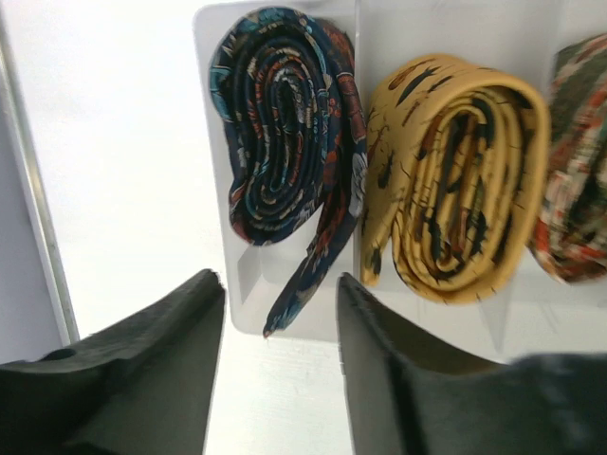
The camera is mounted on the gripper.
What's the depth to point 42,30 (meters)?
0.255 m
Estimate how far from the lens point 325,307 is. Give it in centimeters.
28.8 cm
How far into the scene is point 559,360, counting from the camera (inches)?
1.3 in
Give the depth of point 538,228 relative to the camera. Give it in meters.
0.170 m
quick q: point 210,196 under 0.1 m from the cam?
nope
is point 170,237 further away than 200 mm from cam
yep
